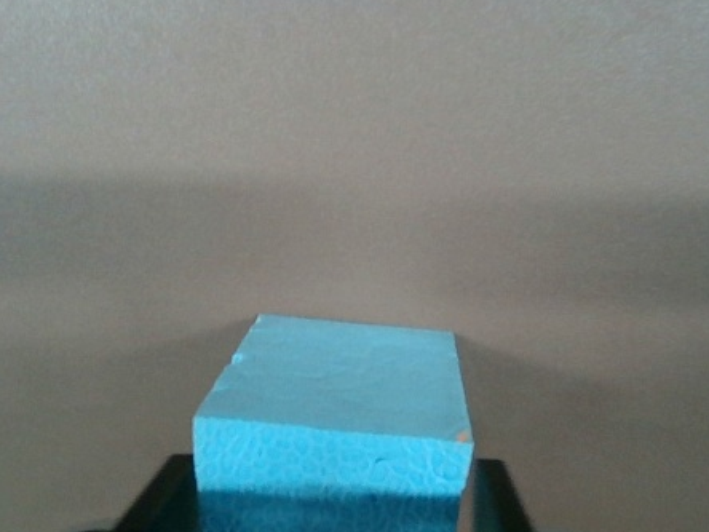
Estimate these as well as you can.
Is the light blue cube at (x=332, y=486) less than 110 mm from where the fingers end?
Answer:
yes
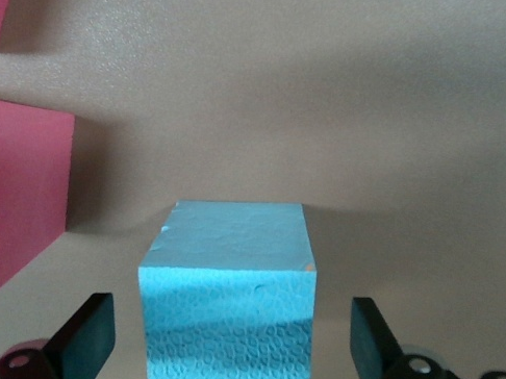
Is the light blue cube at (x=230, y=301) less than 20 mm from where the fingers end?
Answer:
no
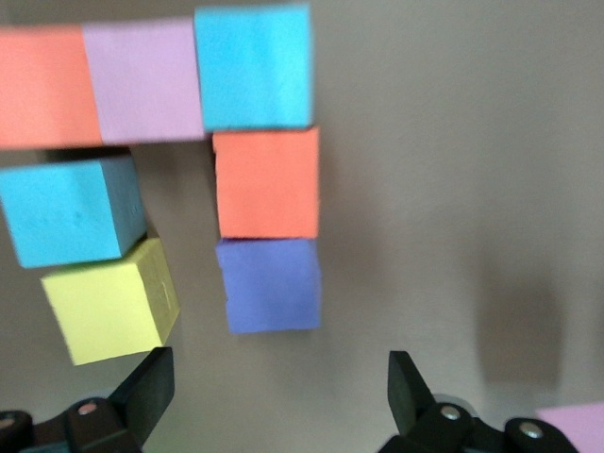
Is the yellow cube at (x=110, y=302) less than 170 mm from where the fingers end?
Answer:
yes
